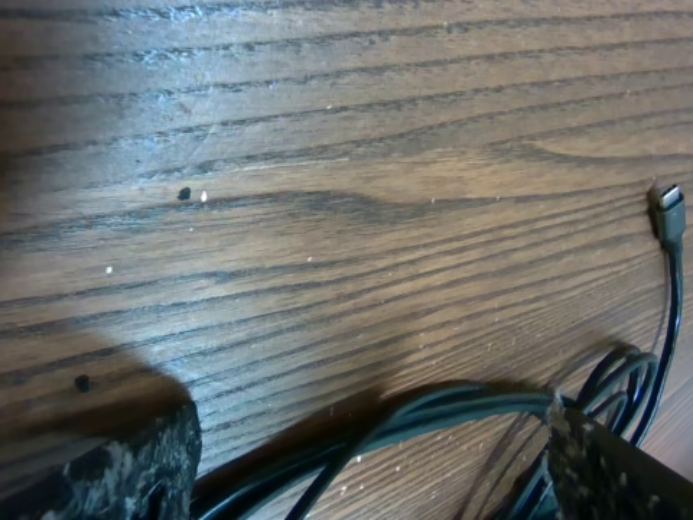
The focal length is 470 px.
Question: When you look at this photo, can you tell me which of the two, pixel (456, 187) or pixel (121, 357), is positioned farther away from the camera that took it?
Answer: pixel (456, 187)

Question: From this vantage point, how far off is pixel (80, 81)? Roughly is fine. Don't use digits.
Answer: seven centimetres

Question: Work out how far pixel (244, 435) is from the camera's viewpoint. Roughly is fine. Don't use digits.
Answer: eleven centimetres

